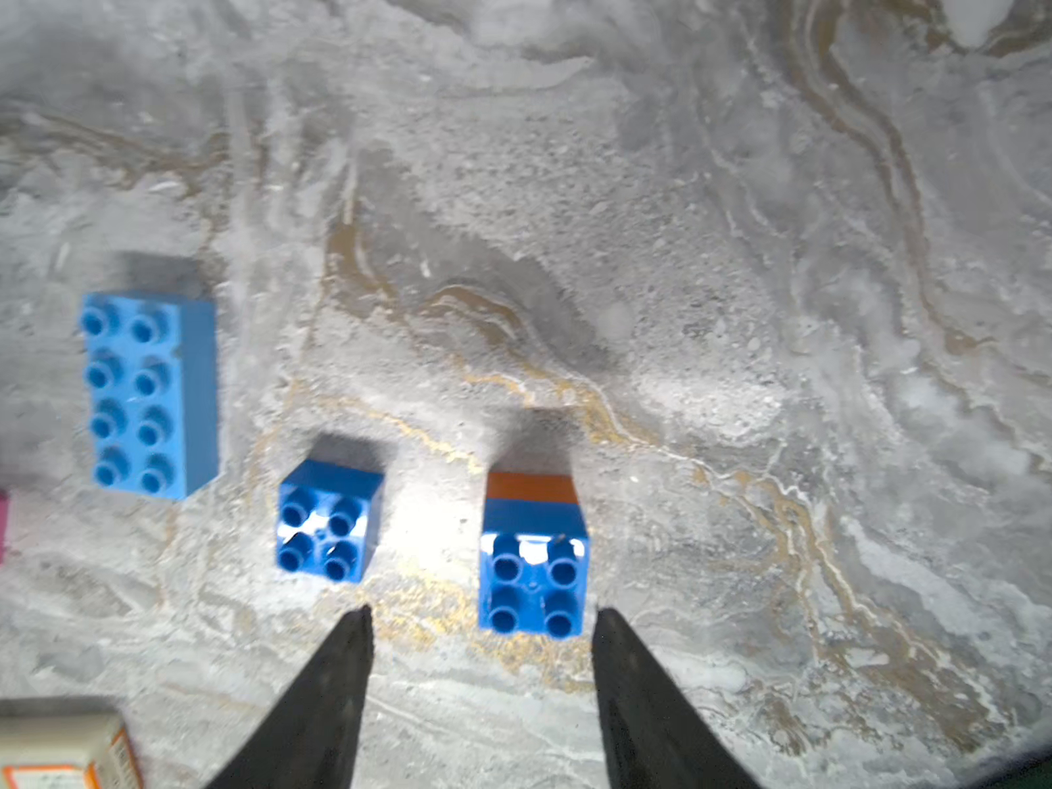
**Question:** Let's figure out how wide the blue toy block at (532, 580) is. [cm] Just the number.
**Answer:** 3.1

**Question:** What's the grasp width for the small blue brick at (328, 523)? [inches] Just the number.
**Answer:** 1.2

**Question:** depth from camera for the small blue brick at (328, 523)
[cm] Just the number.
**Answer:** 14.7

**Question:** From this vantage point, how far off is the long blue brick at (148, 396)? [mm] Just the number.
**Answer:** 141

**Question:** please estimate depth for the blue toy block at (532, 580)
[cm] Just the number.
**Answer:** 12.9

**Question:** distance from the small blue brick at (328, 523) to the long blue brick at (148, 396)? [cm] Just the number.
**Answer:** 6.8

